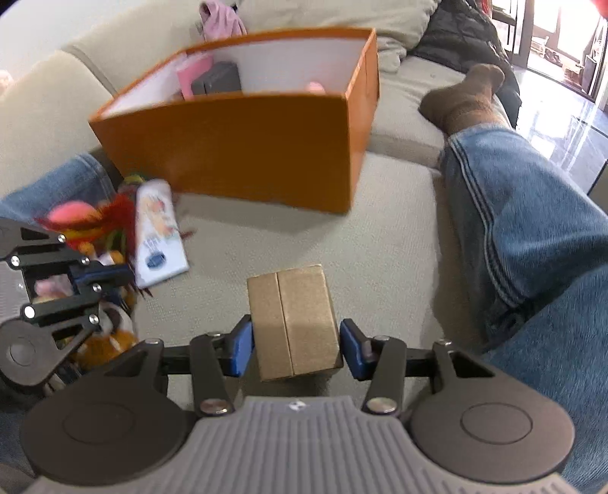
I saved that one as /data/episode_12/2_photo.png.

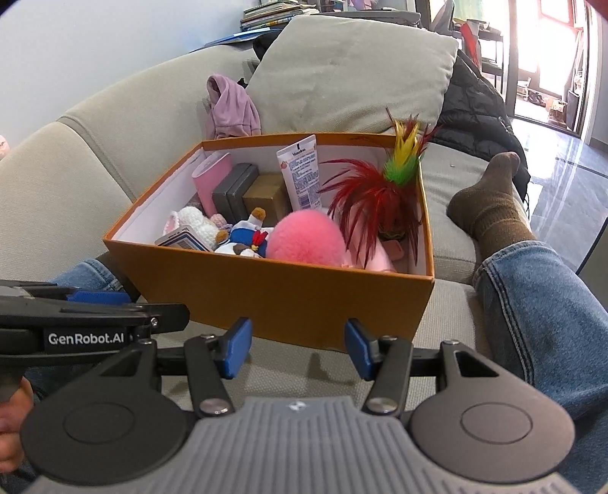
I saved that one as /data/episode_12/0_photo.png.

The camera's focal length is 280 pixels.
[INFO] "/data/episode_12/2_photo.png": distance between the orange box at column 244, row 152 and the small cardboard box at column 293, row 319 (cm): 17.2
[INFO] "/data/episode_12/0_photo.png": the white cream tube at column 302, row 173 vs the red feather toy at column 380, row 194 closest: red feather toy
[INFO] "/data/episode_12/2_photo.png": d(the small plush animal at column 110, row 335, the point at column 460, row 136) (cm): 38.1
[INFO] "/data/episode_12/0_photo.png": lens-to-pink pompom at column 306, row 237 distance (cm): 29.4
